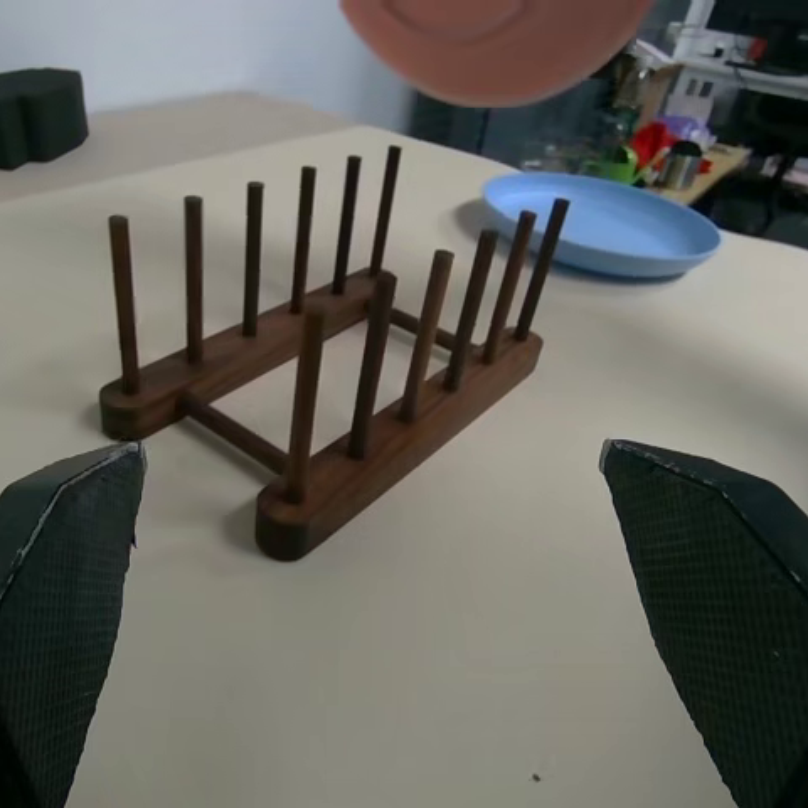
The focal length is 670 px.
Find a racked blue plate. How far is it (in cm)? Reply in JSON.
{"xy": [643, 228], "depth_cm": 56.9}
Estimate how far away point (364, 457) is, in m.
0.267
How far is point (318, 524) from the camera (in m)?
0.237
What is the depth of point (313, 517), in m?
0.235
